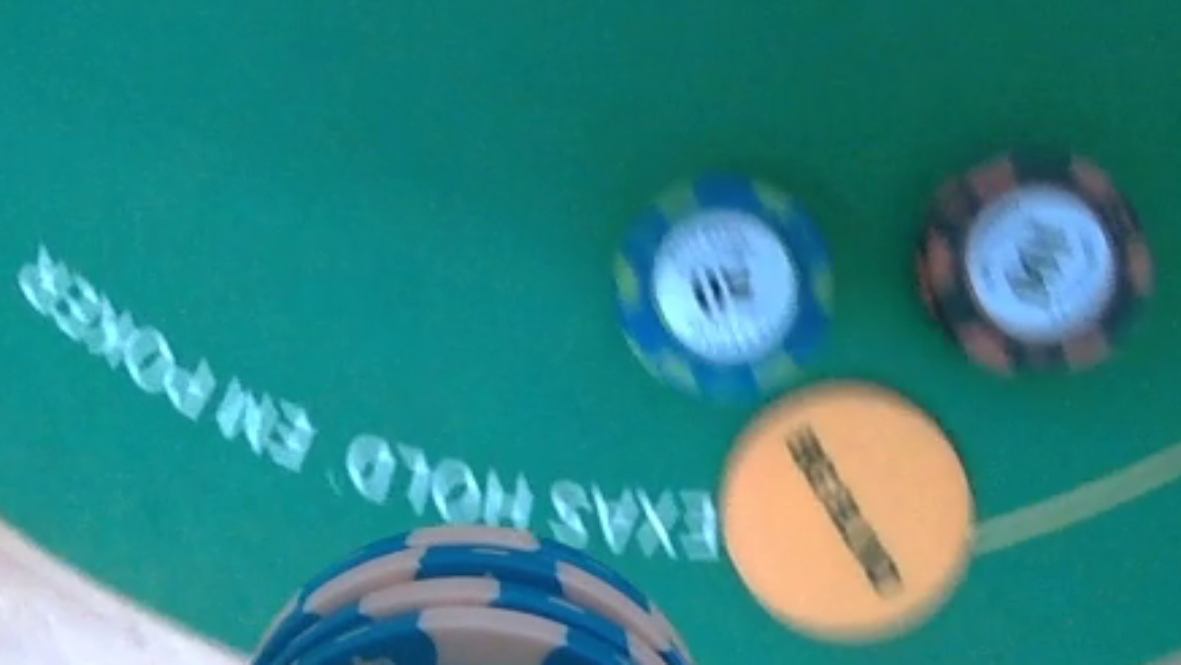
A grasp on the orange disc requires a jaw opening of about 4.9 cm.
